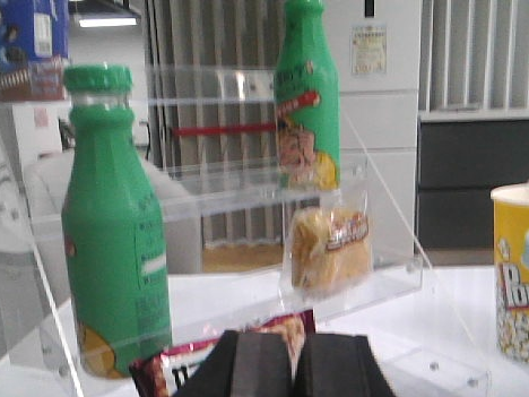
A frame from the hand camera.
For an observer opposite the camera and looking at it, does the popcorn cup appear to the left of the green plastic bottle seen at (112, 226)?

Yes

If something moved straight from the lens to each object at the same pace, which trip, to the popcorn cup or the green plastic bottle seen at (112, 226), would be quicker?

The green plastic bottle

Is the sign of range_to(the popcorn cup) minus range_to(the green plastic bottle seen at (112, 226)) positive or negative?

Positive

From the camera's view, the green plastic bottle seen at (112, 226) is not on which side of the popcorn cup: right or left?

Right

